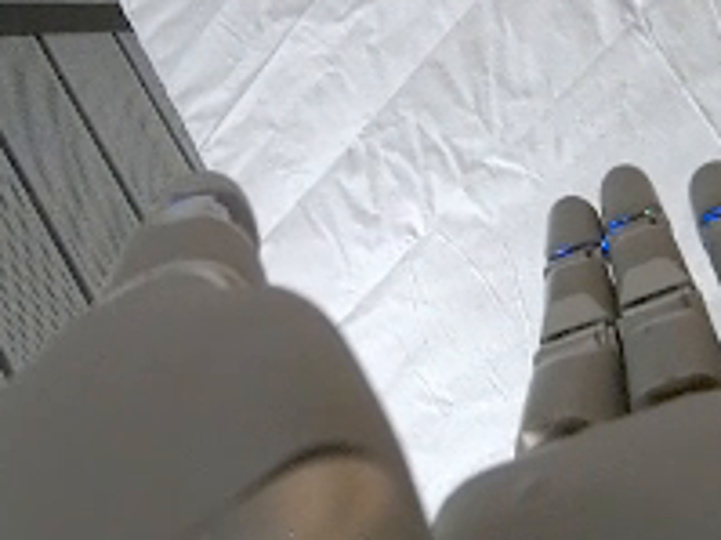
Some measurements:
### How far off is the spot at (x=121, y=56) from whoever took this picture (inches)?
About 79.6 inches.

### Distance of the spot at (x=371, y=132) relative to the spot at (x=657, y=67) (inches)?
About 11.7 inches.

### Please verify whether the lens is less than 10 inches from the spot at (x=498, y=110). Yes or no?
No.

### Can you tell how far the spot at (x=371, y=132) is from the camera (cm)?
About 80.6 centimetres.

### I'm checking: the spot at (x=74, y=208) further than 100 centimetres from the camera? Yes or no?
Yes.

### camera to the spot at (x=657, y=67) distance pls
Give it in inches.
About 24.3 inches.

